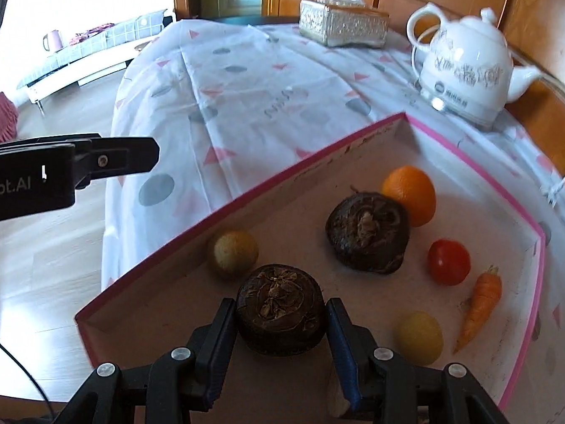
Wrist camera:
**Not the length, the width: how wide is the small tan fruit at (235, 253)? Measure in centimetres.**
2.5

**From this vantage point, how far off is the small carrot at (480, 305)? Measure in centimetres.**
12.1

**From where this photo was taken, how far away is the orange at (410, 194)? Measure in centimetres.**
13.7

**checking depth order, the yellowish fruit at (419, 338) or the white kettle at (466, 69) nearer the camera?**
yellowish fruit

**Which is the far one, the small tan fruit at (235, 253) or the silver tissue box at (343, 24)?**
silver tissue box

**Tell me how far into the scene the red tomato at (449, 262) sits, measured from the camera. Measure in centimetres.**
12.7

